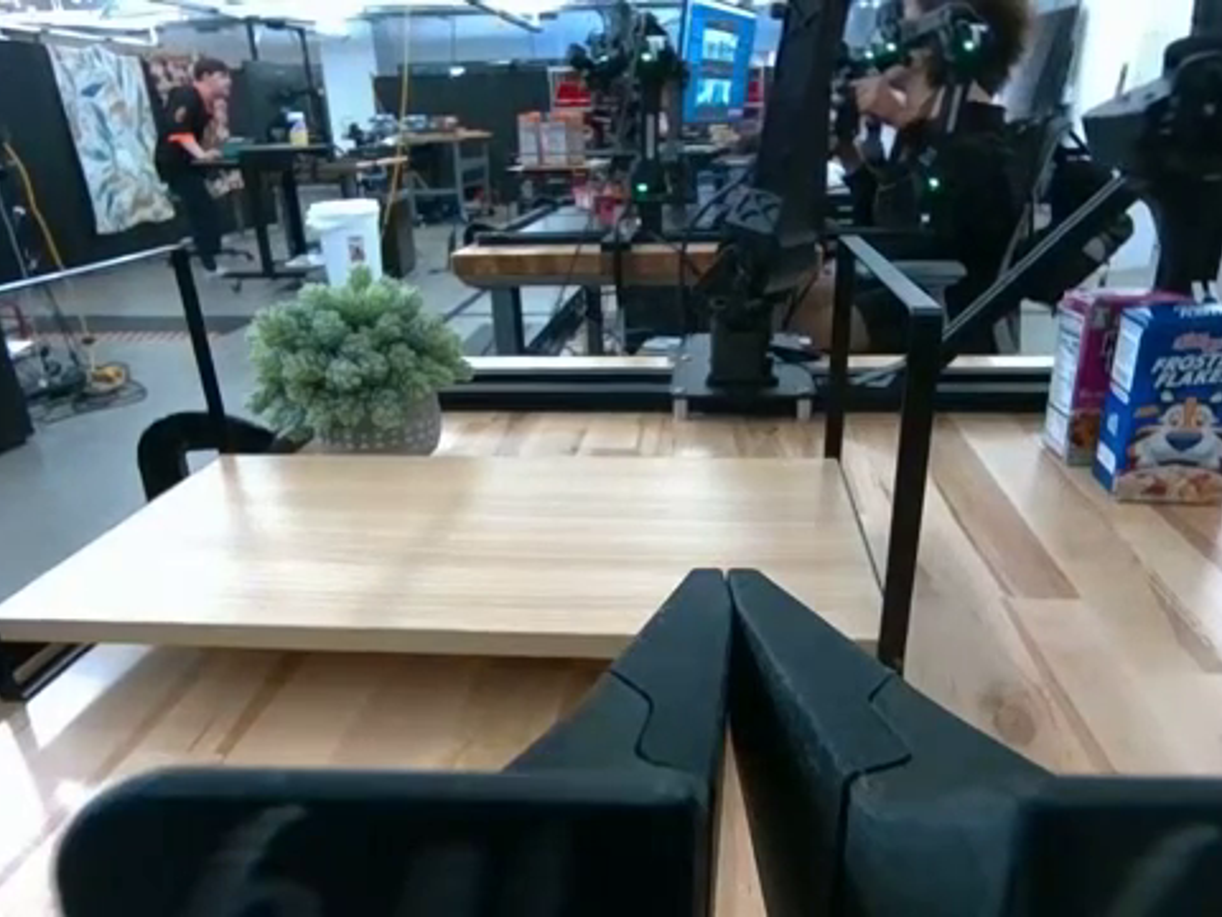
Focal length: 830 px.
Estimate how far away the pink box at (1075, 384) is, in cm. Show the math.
Real size ~ 12.4 cm
Endpoints: (1044, 437), (1130, 293)
Size in the image = sqrt((1130 - 1044)**2 + (437 - 293)**2) = 168 px
Depth = focal length * real size / size in the image = 830 * 12.4 / 168 = 61.3 cm
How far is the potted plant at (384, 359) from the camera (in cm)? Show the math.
Real size ~ 14.1 cm
Endpoints: (253, 359), (462, 359)
Size in the image = 462 - 253 = 209 px
Depth = focal length * real size / size in the image = 830 * 14.1 / 209 = 56.0 cm
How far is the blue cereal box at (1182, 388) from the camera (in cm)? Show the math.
Real size ~ 12.9 cm
Endpoints: (1159, 501), (1200, 307)
Size in the image = sqrt((1200 - 1159)**2 + (501 - 307)**2) = 198 px
Depth = focal length * real size / size in the image = 830 * 12.9 / 198 = 54.1 cm
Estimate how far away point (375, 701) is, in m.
0.383
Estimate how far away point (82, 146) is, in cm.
390.5
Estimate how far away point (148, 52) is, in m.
4.164
